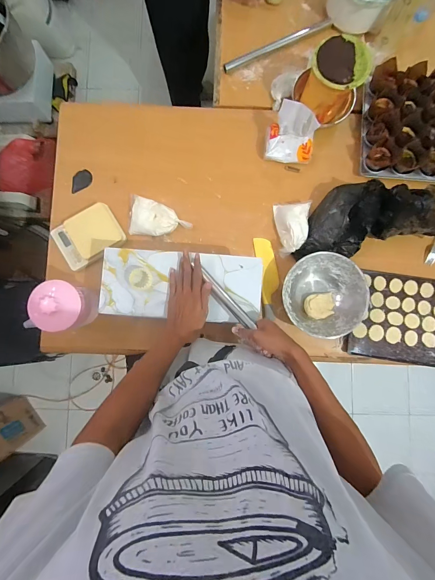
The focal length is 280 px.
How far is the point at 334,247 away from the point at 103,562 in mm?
761

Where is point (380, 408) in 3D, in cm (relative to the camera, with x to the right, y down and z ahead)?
(97.9, 71.6, 169.9)

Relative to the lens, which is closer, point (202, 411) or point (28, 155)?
point (202, 411)

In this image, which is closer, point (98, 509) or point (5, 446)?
point (98, 509)

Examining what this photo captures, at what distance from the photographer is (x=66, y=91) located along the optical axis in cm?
155.7

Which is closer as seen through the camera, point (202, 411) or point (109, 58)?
point (202, 411)

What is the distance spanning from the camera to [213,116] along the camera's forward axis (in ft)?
2.767

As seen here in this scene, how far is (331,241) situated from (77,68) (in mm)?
1809

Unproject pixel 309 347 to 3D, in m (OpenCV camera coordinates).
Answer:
(0.258, 0.161, 0.791)

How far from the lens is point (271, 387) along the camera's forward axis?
0.437 meters

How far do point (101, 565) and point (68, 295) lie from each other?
1.832 ft

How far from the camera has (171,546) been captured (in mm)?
198

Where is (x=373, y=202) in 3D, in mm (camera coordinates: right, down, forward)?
(381, -213, 689)

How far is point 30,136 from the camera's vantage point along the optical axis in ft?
5.028

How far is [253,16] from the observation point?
829 millimetres

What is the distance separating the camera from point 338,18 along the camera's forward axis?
82.4 centimetres

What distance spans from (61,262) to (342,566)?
833 mm

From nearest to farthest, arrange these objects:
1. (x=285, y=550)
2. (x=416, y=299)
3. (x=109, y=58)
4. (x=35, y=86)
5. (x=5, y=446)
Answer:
(x=285, y=550), (x=416, y=299), (x=5, y=446), (x=35, y=86), (x=109, y=58)

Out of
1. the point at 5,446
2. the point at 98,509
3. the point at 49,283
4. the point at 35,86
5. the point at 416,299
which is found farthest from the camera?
the point at 35,86

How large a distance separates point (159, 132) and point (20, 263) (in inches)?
34.76

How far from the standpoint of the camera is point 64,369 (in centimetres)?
162.6

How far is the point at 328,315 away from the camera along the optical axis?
783 mm

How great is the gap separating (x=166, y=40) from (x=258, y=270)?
110.0 cm
